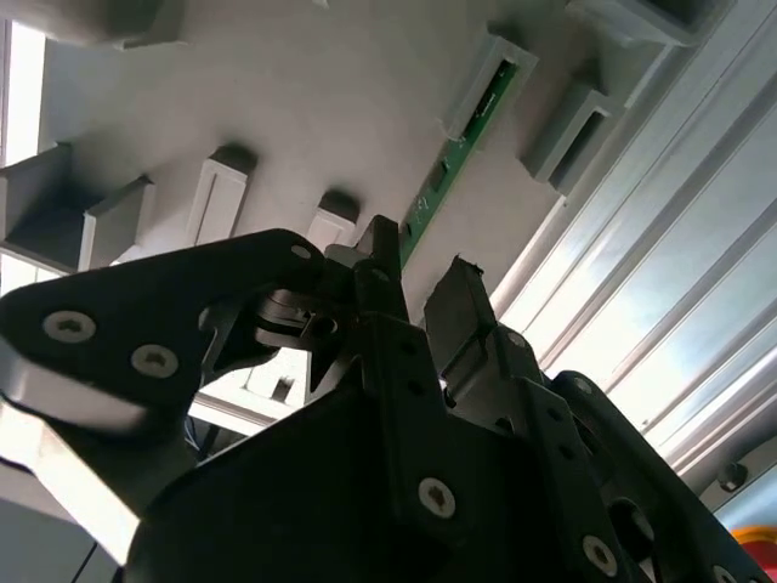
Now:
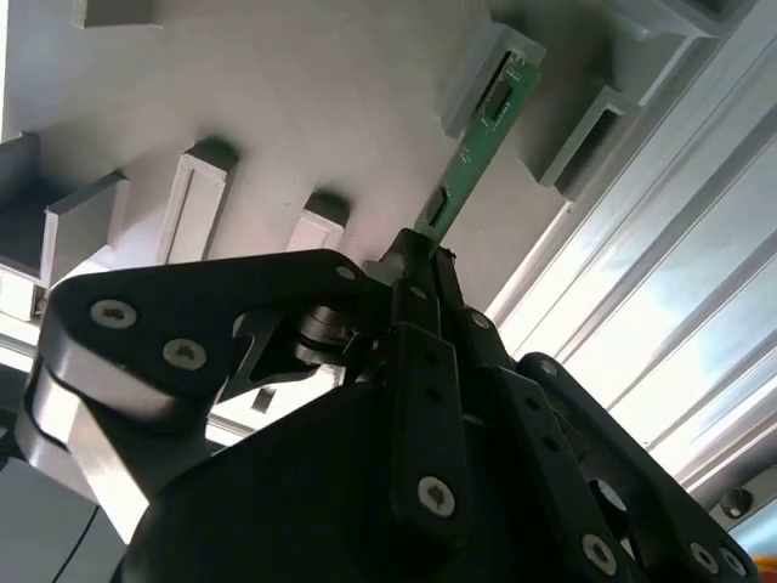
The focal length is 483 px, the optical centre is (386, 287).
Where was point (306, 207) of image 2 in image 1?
[320, 205]
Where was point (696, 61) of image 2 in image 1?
[678, 63]
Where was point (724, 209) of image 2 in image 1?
[709, 199]
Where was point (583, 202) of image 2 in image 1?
[577, 196]
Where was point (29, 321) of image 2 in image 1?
hidden
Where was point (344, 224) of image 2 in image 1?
[355, 221]
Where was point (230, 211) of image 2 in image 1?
[249, 212]
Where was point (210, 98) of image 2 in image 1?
[230, 108]
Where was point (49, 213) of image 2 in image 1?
[87, 216]
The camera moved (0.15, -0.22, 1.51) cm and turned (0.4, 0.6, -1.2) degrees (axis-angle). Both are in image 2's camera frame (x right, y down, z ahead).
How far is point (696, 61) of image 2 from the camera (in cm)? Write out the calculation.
Match in image 1: (678, 63)
Lens distortion: small
Corrected for the turn = (678, 63) rotated by (-0.4, -0.6, 1.2) degrees = (675, 75)
Parallax in x = 675 - 696 = -21 px
Pixels from centre = 675 - 386 = 289 px
Depth = (focal length * move right - pixels from centre * move ahead) / parallax = (483 * 0.15 - 289 * 1.51) / (-21) = (72.45 - 436.39) / (-21) = -363.94 / (-21) = 17.3 cm
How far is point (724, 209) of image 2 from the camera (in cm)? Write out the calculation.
Match in image 1: (709, 199)
Lens distortion: small
Corrected for the turn = (709, 199) rotated by (-0.4, -0.6, 1.2) degrees = (703, 210)
Parallax in x = 703 - 724 = -21 px
Pixels from centre = 703 - 386 = 317 px
Depth = (focal length * move right - pixels from centre * move ahead) / parallax = (483 * 0.15 - 317 * 1.51) / (-21) = (72.45 - 478.67) / (-21) = -406.22 / (-21) = 19.3 cm
